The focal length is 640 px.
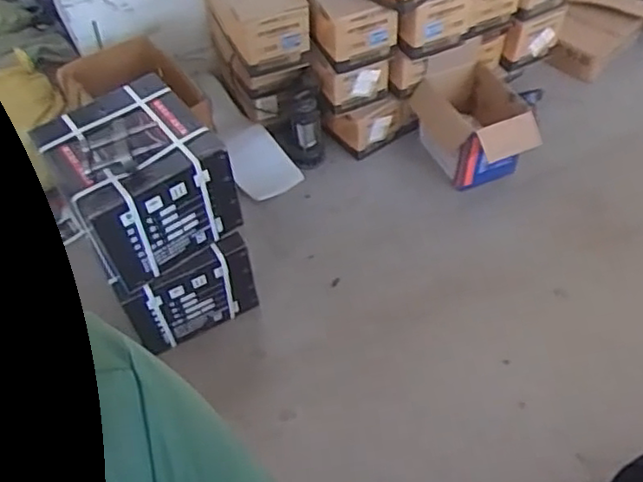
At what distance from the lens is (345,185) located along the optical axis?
2249 millimetres

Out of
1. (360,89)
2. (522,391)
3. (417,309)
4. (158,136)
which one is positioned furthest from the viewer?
(360,89)

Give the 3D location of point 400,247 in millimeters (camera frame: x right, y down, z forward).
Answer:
(258, 21, 2078)

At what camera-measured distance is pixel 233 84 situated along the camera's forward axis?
2496 millimetres

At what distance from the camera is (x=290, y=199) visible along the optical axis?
2.209 metres

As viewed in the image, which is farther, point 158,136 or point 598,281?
point 598,281

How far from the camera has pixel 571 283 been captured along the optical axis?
1.866 meters

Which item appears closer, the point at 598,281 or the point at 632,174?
the point at 598,281

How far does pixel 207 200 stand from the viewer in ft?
5.335

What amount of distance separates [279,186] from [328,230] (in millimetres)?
245

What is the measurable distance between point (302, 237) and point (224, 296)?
1.290 ft

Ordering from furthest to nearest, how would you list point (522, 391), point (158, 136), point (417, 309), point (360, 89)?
point (360, 89)
point (417, 309)
point (522, 391)
point (158, 136)

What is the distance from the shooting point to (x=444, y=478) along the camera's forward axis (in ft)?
5.346

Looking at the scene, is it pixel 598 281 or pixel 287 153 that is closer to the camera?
pixel 598 281

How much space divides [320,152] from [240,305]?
0.691 meters

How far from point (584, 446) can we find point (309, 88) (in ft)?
4.509

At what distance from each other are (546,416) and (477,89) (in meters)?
1.087

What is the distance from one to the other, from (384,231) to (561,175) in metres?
0.640

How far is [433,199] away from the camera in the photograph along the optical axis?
7.151 feet

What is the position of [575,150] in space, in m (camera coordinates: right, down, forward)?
(0.920, -0.327, 2.308)

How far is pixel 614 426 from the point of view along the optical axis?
1.652 m

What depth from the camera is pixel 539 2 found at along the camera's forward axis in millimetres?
2075

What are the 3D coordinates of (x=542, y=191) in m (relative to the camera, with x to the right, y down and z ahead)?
(0.734, -0.166, 2.124)
